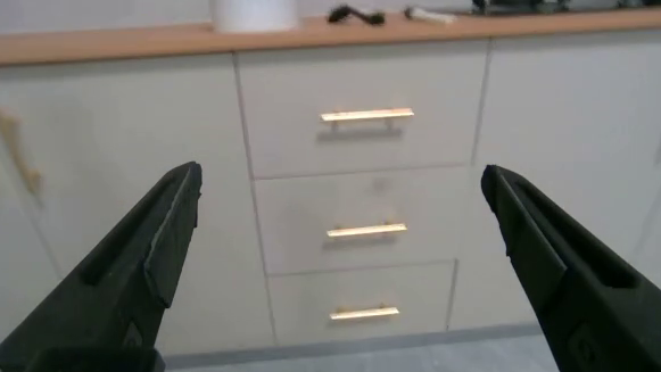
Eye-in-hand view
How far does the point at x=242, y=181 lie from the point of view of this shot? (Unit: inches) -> The camera is 28 in from the point at x=242, y=181.
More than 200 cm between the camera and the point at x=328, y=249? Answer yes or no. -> No.
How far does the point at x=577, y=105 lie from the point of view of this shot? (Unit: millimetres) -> 735 mm from the camera.
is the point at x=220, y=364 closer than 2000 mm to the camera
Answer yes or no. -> Yes.
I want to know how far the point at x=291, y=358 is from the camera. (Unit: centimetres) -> I'd say 94 cm.
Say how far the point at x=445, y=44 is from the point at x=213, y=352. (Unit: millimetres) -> I get 890 mm.
